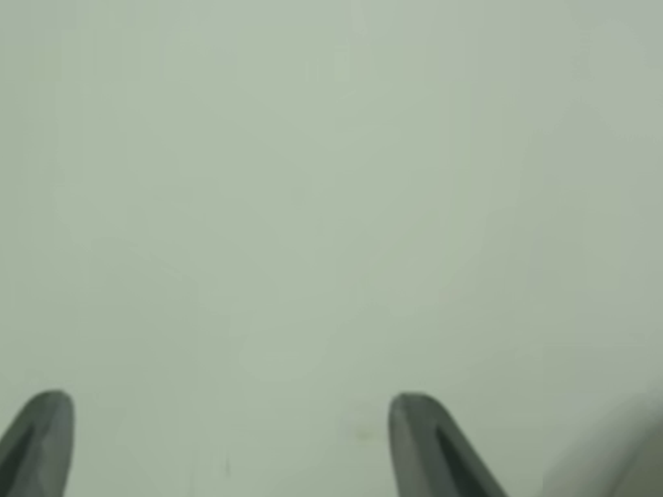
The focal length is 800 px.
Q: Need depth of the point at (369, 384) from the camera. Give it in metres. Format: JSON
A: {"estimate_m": 0.692}
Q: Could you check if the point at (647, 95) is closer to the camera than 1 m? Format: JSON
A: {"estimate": true}
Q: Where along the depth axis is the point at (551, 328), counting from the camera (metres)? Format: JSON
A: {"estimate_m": 0.716}
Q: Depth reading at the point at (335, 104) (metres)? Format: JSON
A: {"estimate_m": 0.584}
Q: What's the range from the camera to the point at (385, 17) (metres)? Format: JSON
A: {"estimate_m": 0.569}
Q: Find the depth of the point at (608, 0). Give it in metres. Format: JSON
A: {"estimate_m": 0.606}
